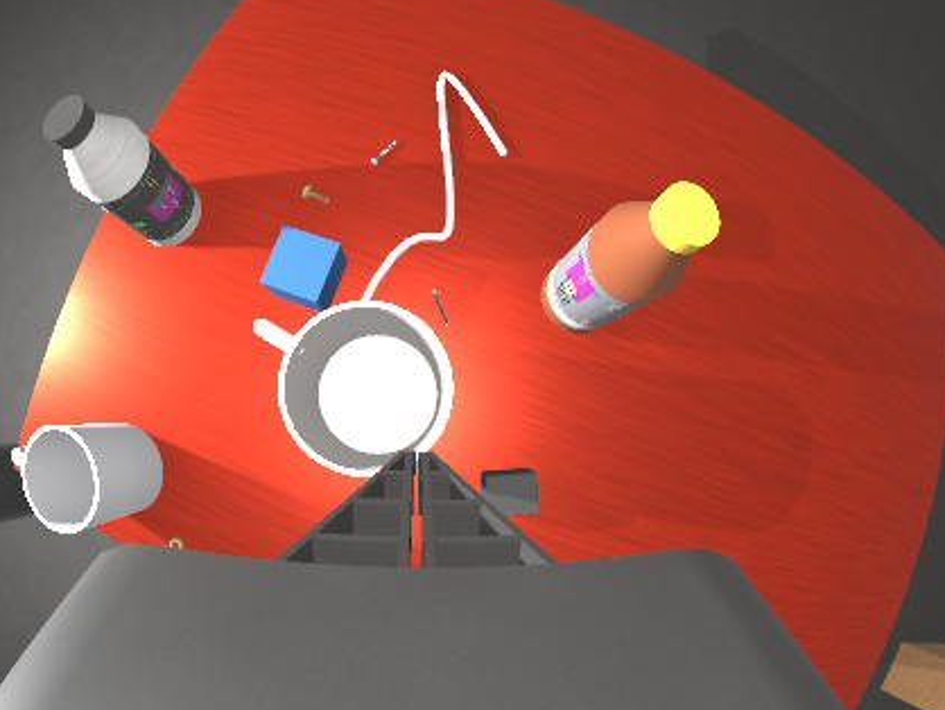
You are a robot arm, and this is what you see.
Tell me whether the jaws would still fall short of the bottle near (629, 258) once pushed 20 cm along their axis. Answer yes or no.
No.
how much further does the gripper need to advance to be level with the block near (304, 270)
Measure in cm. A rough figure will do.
17 cm.
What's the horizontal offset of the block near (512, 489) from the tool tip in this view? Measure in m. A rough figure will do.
Right by 0.06 m.
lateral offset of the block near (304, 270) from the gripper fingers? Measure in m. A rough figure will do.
Left by 0.07 m.
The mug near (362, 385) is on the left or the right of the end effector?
Left.
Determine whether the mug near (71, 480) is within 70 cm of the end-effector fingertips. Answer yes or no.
Yes.
